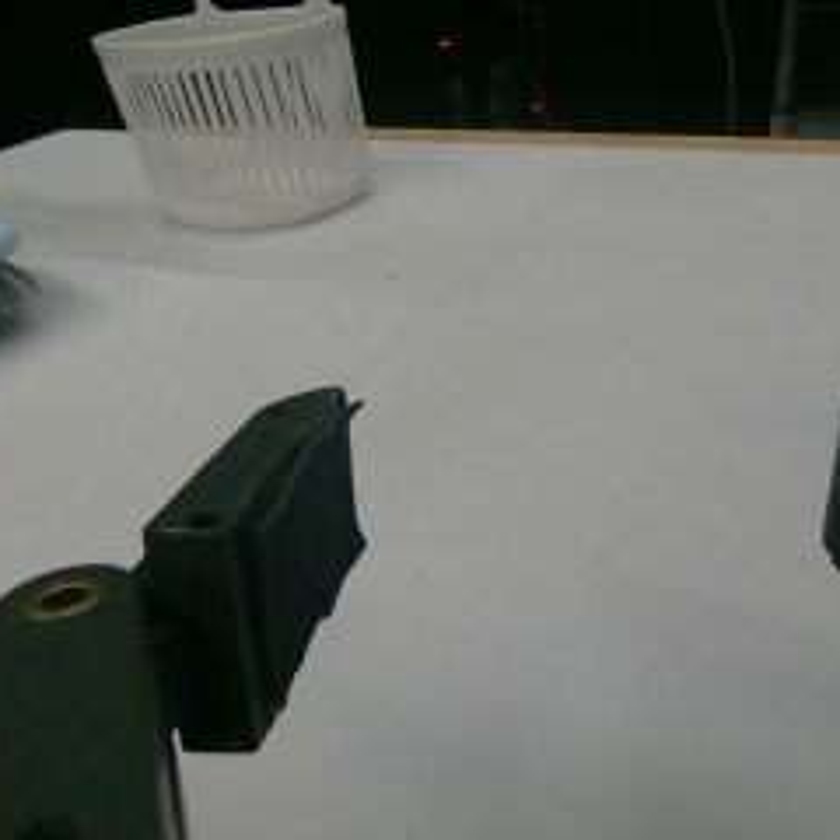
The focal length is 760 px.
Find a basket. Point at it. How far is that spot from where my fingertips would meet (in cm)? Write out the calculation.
Where the fingertips would meet: pixel (591, 464), depth: about 11.2 cm
Basket: pixel (229, 78), depth: about 35.3 cm
Forward = object depth - fingertip depth = 35.3 - 11.2 = 24.1 cm
Right of the fingertips: about -15.0 cm
Down from the fingertips: about -16.6 cm
Total distance = sqrt(forward^2 + right^2 + down^2) = sqrt(24.1^2 + (-15.0)^2 + (-16.6)^2) = 32.9 cm
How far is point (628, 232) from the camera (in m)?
0.355
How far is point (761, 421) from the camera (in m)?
0.229
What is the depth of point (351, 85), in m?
0.399
